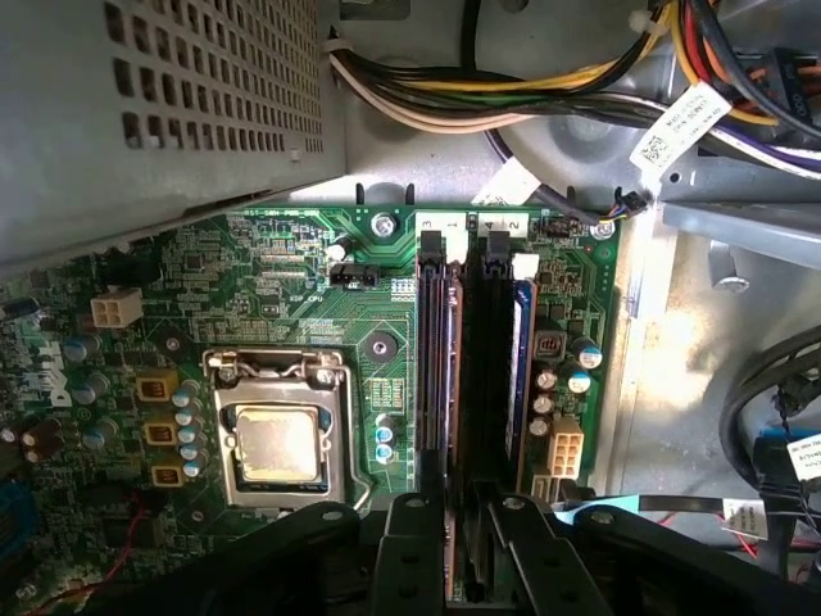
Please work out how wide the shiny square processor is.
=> 3.1 centimeters
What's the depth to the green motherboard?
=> 17.5 centimeters
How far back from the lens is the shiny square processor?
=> 18.7 centimeters
